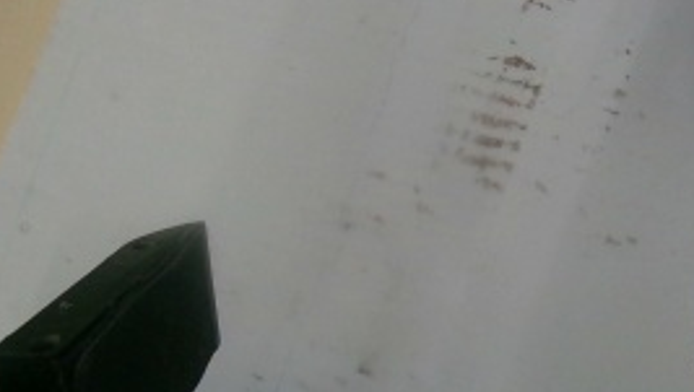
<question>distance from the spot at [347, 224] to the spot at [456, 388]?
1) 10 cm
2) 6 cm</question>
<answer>1)</answer>
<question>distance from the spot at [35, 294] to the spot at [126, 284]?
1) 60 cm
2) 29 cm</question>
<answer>2)</answer>
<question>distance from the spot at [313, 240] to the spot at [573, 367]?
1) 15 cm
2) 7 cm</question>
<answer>1)</answer>
